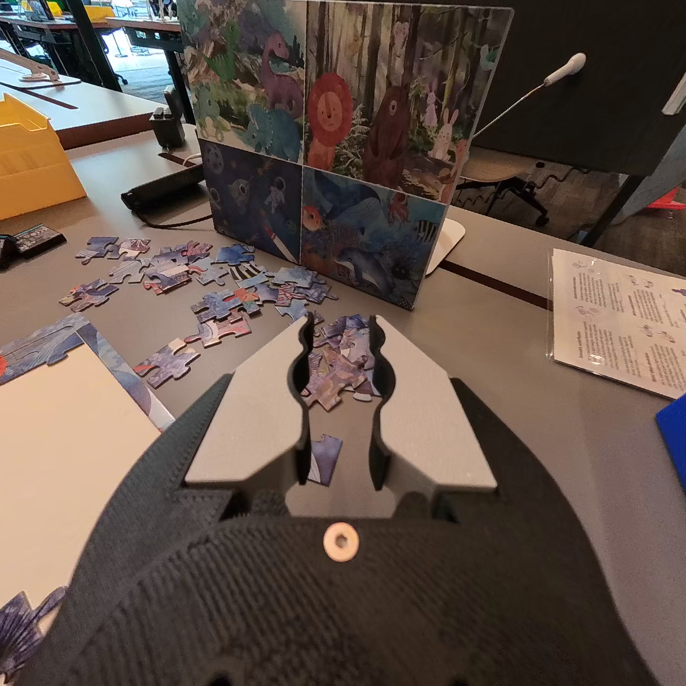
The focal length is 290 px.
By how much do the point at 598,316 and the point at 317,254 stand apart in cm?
32.0

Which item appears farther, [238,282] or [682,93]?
[238,282]

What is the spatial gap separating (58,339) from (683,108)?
52.2 centimetres

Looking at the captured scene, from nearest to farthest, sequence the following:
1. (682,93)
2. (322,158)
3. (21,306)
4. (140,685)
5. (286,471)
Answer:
(140,685) < (286,471) < (682,93) < (322,158) < (21,306)

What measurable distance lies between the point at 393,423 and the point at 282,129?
31.6 centimetres

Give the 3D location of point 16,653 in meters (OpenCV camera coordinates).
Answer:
(-0.164, 0.156, 0.144)

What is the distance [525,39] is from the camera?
7.97 inches

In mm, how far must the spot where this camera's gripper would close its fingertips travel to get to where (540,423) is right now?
197

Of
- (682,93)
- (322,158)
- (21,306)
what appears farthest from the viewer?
(21,306)

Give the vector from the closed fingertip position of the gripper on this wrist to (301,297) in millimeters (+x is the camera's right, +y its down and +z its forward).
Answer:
(-47, -37, 169)

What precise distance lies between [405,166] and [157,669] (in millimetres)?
291

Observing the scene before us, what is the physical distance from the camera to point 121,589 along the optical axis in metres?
0.047

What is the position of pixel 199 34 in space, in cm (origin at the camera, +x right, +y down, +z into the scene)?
(-13.6, -29.3, 27.3)

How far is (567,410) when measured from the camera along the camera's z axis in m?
0.242

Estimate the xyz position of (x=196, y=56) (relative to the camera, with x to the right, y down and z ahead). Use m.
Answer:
(-0.146, -0.285, 0.286)

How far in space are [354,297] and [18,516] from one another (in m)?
0.309

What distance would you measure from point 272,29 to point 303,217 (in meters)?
0.148

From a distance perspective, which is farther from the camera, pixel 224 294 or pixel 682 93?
pixel 224 294

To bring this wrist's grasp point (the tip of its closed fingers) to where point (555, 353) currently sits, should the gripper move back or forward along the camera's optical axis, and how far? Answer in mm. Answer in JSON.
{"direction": "forward", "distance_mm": 126}

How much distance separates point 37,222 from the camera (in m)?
0.412

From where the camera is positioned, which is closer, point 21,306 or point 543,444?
point 543,444

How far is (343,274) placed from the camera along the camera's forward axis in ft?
1.101

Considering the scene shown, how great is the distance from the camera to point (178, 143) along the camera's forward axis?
620mm

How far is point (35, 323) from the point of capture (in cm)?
28.7

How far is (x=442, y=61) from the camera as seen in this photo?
0.197 meters

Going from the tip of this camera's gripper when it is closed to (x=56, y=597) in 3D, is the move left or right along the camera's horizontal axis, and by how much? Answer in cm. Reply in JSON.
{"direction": "left", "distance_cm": 15.7}

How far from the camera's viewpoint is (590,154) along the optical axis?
0.213 m
